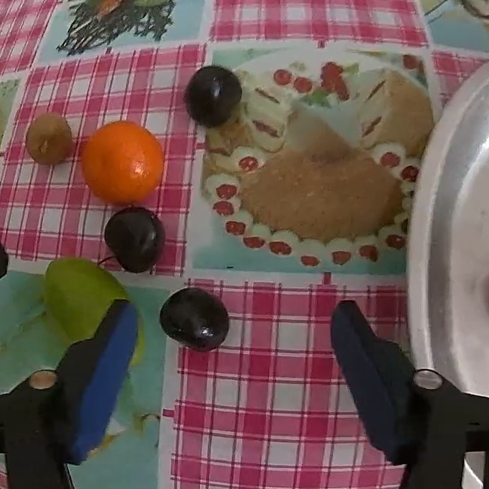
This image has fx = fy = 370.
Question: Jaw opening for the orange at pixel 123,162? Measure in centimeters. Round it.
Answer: 3 cm

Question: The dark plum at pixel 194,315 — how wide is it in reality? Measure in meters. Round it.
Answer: 0.03 m

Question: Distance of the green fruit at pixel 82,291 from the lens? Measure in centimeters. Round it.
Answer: 14 cm

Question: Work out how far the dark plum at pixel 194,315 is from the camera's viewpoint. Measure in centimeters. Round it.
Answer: 13 cm

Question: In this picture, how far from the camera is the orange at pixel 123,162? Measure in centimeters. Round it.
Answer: 15 cm

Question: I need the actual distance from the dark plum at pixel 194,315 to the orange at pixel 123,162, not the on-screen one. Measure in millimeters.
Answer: 67 mm

